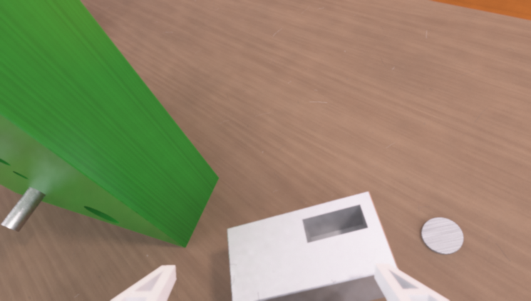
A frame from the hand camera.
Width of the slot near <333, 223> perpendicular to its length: 1.1 centimetres
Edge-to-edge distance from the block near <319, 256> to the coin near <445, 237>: 2.0 centimetres
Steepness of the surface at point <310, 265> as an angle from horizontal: 0°
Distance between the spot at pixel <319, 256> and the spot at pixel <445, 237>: 6.9 centimetres
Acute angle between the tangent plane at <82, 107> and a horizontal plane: 90°
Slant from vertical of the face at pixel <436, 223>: 90°
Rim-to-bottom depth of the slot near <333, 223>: 2.1 centimetres
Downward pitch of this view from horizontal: 51°
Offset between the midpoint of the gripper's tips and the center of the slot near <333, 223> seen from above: 3.1 centimetres
